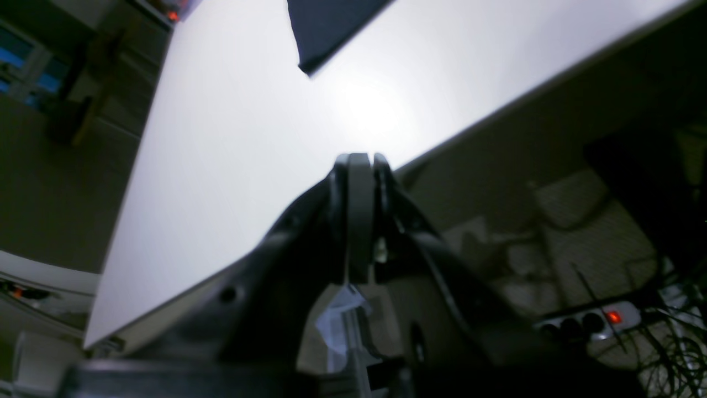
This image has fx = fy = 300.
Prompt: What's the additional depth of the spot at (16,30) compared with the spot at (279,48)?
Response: 1906 millimetres

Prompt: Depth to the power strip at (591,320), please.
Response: 674 millimetres

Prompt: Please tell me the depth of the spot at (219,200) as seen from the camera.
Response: 339 millimetres

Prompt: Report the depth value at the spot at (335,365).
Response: 977 millimetres

